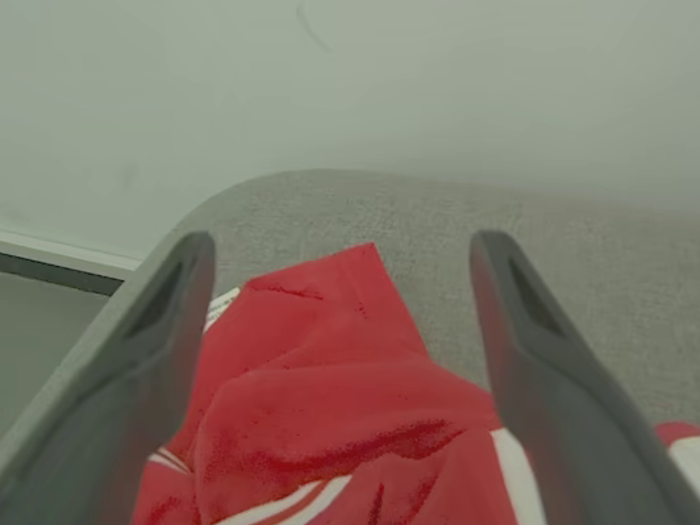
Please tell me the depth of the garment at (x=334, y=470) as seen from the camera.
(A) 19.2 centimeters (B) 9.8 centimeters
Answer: A
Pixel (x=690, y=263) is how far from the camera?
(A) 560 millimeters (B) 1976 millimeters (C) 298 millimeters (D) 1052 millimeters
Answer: C
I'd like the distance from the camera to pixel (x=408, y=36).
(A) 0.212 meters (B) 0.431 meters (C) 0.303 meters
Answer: B
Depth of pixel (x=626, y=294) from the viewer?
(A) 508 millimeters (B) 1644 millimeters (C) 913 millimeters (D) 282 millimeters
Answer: D
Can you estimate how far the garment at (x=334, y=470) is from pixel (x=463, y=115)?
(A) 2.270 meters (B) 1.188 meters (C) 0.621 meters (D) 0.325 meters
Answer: D
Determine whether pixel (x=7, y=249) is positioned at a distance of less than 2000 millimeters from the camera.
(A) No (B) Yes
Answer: B
